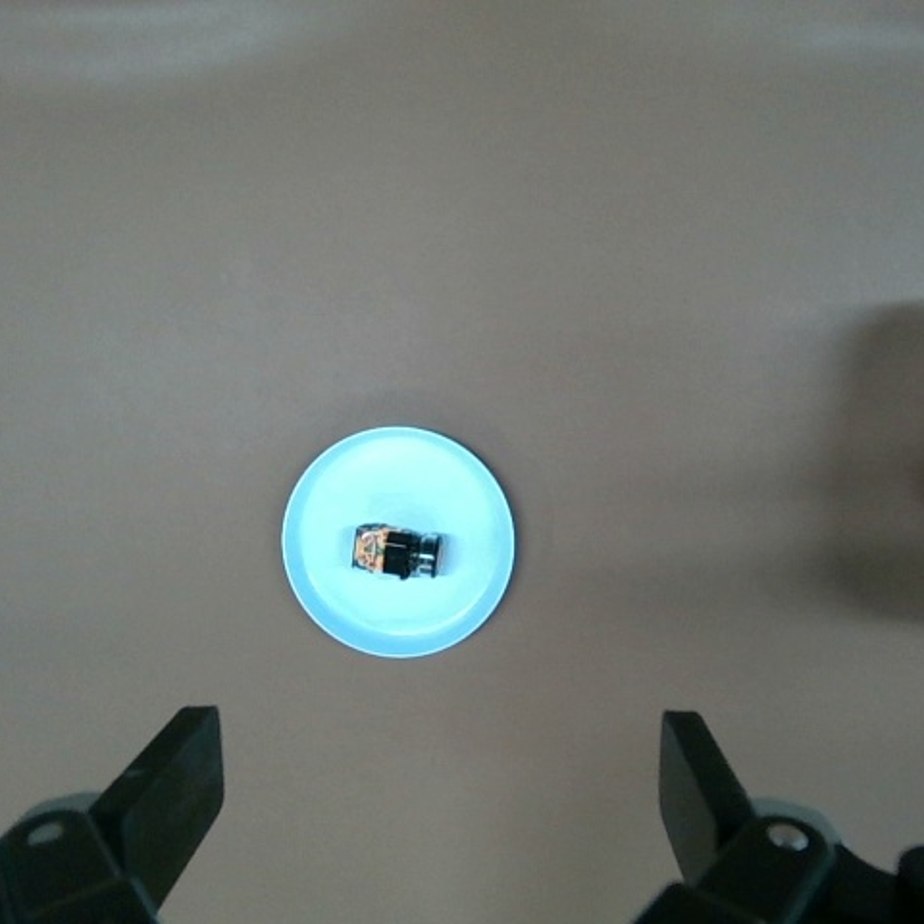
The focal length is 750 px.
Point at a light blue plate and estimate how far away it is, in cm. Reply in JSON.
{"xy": [330, 599], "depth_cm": 61.7}
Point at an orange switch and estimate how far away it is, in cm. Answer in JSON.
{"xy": [395, 551], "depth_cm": 58.0}
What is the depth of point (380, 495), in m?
0.609
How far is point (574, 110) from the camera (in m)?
0.581
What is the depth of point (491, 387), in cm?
60.1
